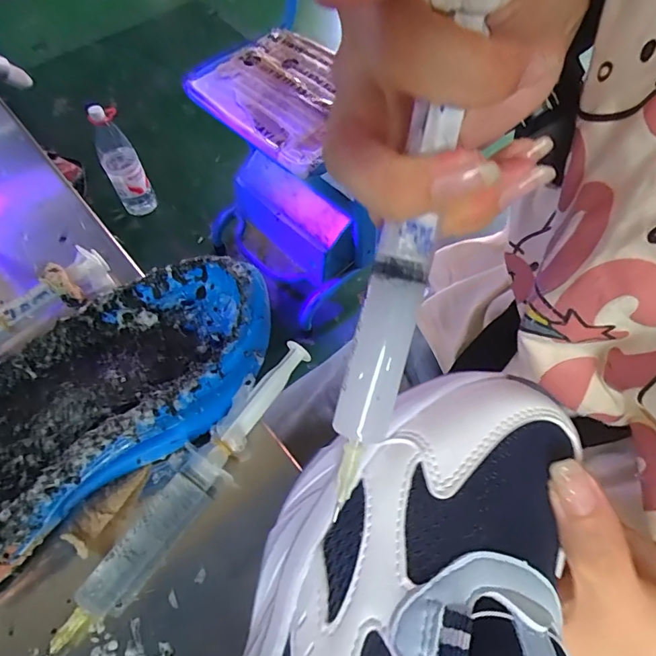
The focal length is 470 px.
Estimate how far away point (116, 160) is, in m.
1.229
